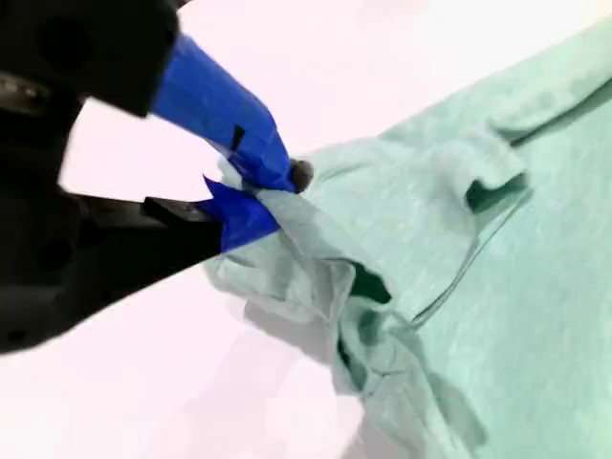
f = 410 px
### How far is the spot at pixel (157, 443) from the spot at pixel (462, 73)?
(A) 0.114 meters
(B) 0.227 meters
(B) 0.227 meters

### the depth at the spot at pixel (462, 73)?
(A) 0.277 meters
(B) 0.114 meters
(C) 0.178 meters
(C) 0.178 meters

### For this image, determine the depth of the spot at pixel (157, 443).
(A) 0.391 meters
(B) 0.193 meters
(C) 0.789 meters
(B) 0.193 meters

